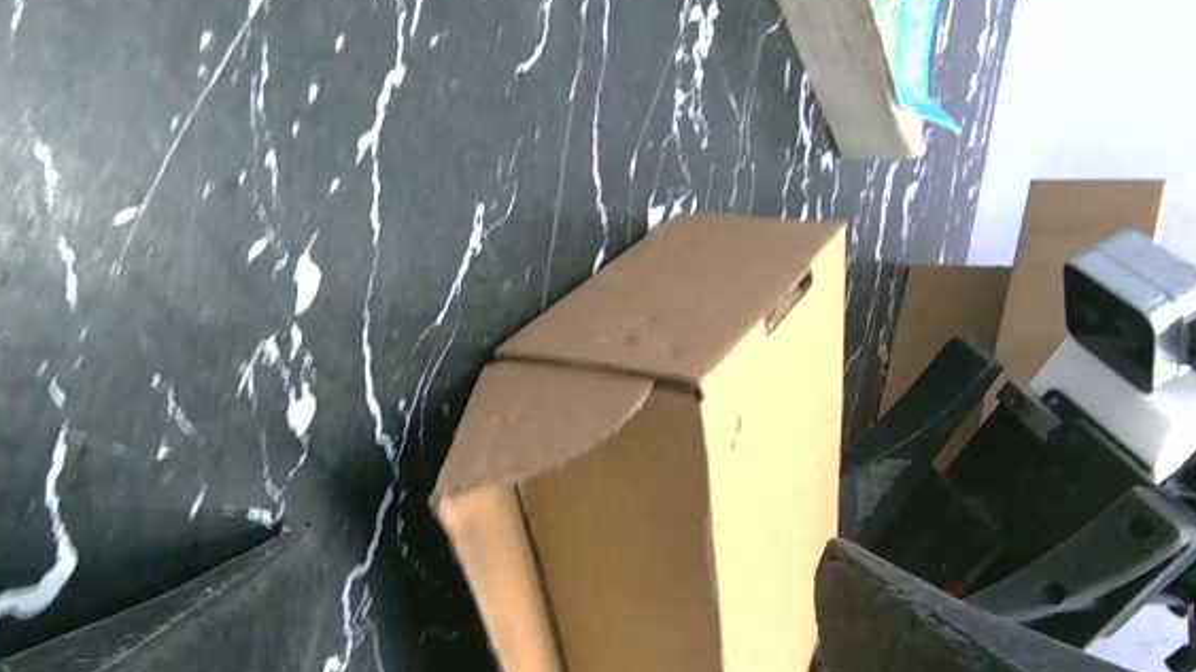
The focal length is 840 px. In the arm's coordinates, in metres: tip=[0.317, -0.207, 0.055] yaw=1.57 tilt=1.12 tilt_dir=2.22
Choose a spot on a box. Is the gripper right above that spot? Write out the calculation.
Box: at (638, 492)
Spot straight below the gripper: (470, 531)
Gap right in the picture ≈ 0.036 m
Gap up in the picture ≈ 0.000 m
Picture right, in the arm's axes = (cos(yaw), sin(yaw)) = (cos(1.57), sin(1.57)) = (0.001, 1.000)
Picture up, in the arm's axes = (-sin(yaw), cos(yaw)) = (-1.000, 0.001)
Move = gap right · picture right + gap up · picture up = 0.036 · (0.001, 1.000) + 0.000 · (-1.000, 0.001) = (0.000, 0.036) m
New position = tip + move = (0.317, -0.207) + (0.000, 0.036) = (0.317, -0.171) m
Length of the move = √(0.000² + 0.036²) = 0.036 m
Lined up (within 0.02 m)? 0.036 ≥ 0.02, so no
